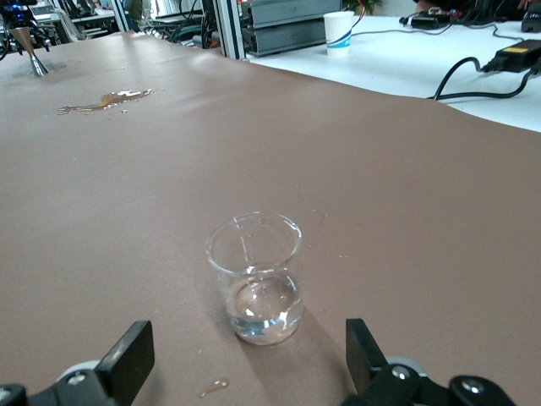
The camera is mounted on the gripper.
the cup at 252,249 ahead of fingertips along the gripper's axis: 84 mm.
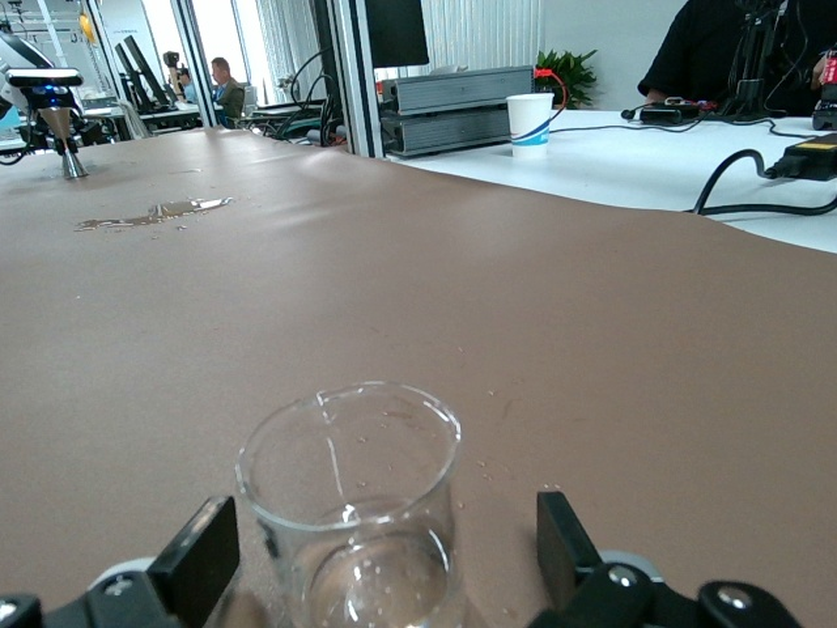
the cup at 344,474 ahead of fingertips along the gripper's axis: 22 mm.
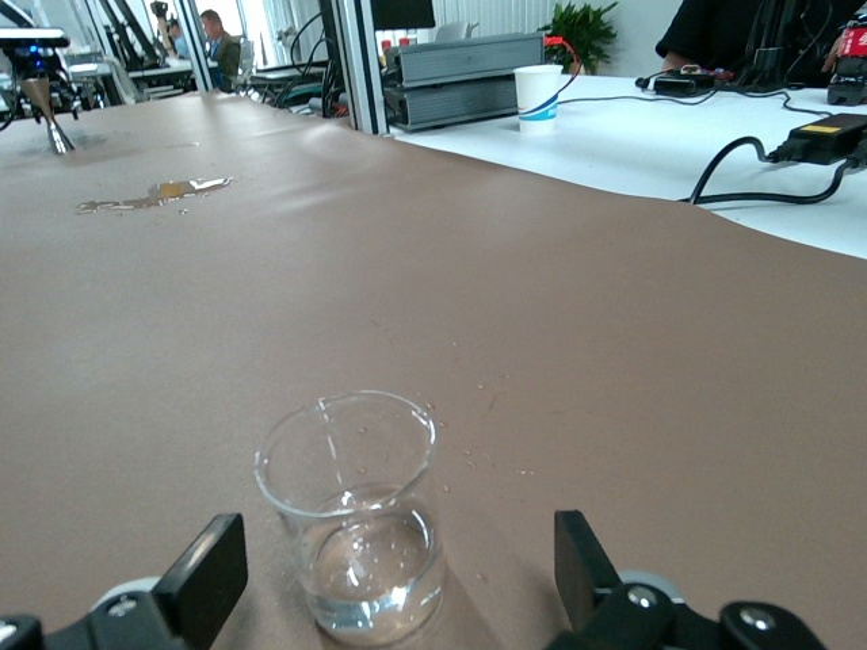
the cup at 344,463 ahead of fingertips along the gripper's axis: 53 mm.
